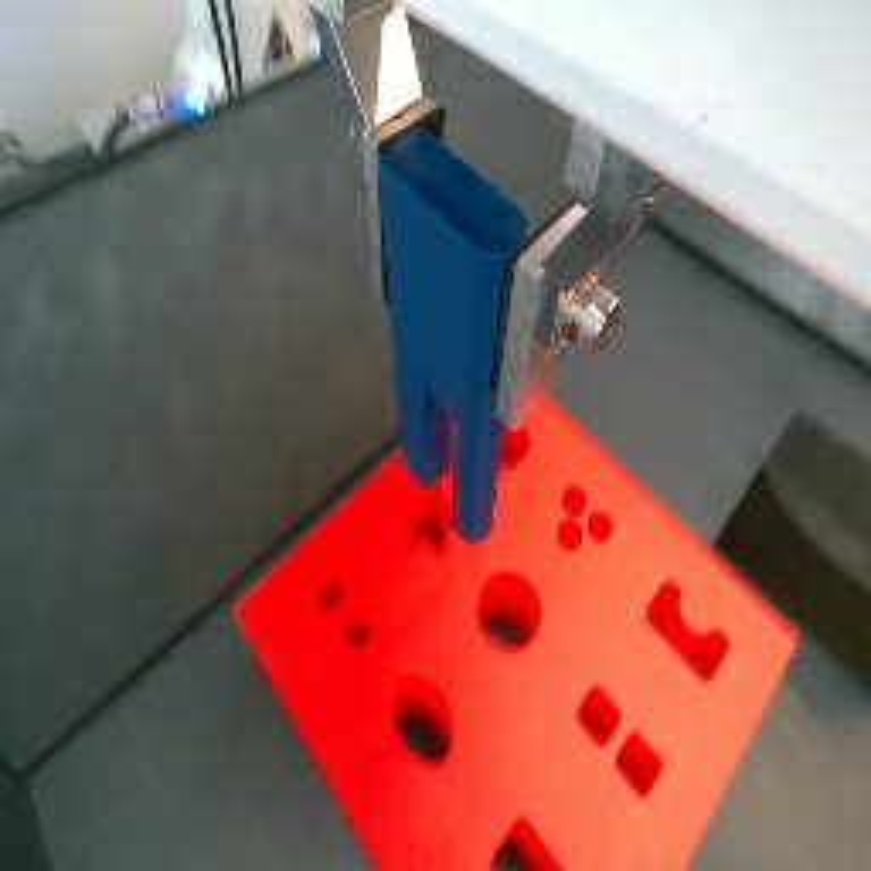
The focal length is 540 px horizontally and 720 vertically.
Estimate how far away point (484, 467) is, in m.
0.16
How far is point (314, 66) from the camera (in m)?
0.39
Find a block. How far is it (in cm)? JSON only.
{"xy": [583, 685], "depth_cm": 28.7}
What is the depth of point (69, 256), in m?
0.31
